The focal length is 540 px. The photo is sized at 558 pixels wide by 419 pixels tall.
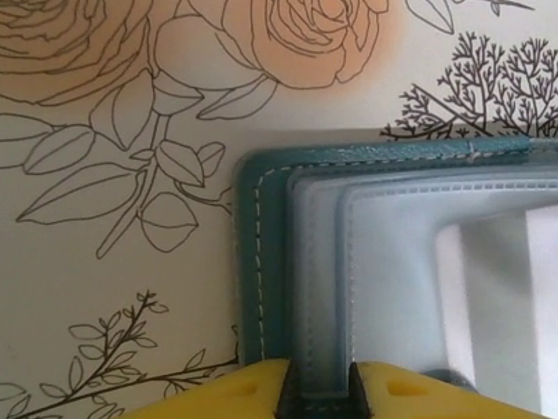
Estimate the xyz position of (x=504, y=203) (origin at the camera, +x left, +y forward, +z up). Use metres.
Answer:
(-0.042, 0.098, 0.001)

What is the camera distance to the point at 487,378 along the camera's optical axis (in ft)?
0.342

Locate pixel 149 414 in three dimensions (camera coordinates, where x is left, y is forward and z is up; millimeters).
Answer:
(17, 73, -27)

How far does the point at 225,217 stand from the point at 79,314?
0.028 metres

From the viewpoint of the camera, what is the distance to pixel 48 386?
9.0 cm

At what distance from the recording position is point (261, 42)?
86 millimetres

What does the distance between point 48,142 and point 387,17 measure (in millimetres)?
59

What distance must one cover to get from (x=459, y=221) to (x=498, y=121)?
22 millimetres

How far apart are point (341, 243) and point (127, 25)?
0.158 feet

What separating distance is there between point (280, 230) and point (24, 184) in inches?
1.58

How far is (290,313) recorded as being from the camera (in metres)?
0.094

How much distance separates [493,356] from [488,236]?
24 millimetres

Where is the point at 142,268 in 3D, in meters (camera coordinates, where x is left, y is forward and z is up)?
(0.022, 0.090, -0.009)

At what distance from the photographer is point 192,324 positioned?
94mm

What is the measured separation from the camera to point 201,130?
8.7 centimetres

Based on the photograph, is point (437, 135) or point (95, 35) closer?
point (95, 35)

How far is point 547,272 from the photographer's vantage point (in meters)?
0.098

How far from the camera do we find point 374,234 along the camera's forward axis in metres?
0.094

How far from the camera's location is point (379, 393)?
76mm
